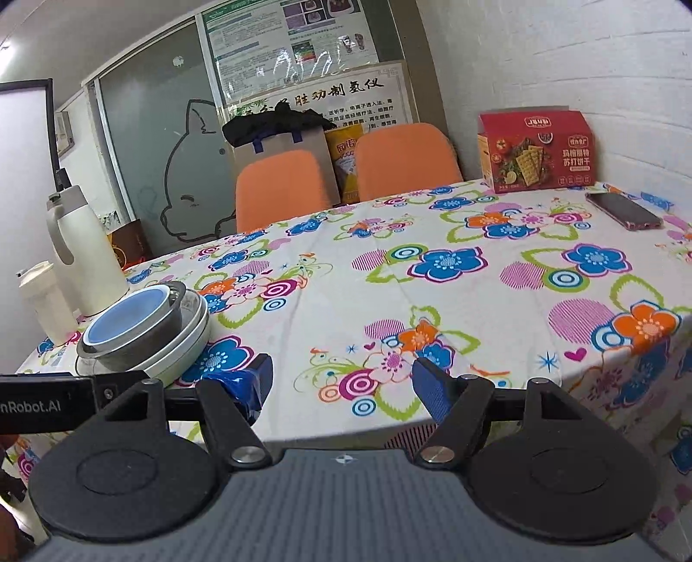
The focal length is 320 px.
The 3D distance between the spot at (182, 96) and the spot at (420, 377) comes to 189.8 centimetres.
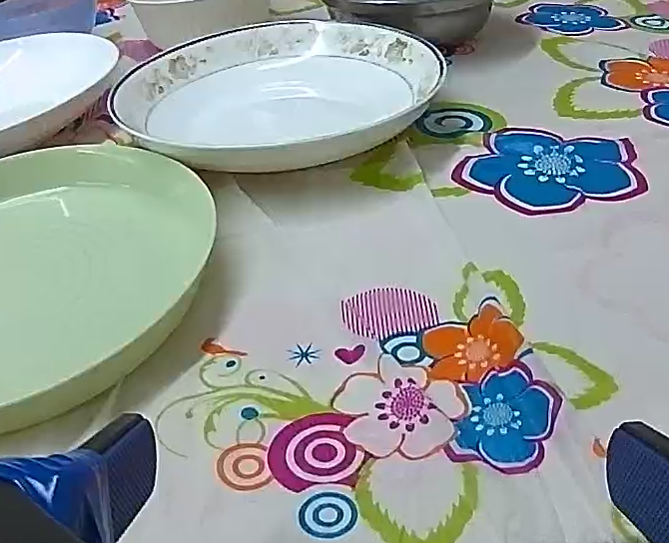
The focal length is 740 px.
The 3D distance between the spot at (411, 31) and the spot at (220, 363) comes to 29.2 centimetres.
